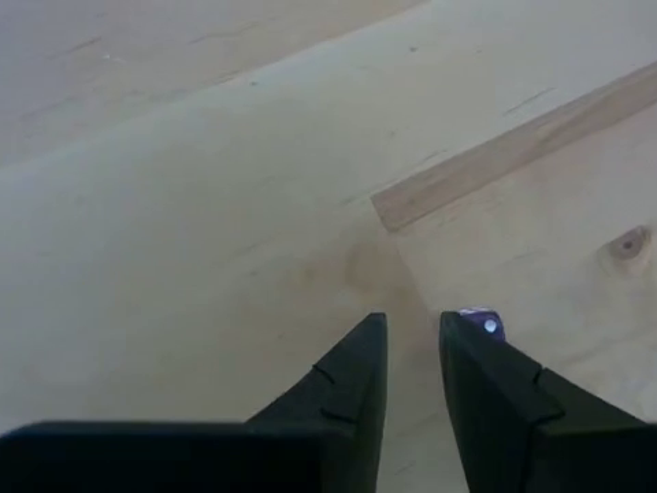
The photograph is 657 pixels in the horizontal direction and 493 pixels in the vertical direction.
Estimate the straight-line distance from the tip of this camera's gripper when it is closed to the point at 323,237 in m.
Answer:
0.034

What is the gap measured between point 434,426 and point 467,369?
4.4 centimetres

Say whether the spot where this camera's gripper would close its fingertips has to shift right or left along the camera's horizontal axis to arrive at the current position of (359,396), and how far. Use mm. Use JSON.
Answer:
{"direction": "left", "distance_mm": 17}

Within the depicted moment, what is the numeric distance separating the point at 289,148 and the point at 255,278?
0.036m

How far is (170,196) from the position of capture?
118 mm

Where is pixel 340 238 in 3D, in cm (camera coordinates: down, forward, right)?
(-0.2, 12.0, 0.3)

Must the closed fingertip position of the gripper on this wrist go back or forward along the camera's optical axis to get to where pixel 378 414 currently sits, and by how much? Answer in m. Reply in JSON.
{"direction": "back", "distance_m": 0.030}

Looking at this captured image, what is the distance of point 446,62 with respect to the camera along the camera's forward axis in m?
0.127

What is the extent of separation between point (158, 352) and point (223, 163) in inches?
1.99

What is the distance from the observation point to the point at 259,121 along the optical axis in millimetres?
121

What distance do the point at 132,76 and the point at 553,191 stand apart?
12.1 centimetres

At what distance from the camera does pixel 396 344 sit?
119 mm

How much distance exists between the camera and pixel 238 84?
121 millimetres

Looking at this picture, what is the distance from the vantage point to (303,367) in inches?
4.60

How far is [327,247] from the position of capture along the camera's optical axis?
0.120 meters

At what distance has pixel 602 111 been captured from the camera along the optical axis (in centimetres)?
13.0

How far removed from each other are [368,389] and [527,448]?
2.4cm

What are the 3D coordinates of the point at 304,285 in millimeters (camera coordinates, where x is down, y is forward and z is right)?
(10, 119, -6)

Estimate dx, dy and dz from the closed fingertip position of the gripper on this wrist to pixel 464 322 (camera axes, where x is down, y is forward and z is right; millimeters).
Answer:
(-3, -12, 8)

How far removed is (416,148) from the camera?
12.4 cm

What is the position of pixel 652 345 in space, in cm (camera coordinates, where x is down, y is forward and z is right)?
(3.1, 12.6, 10.0)
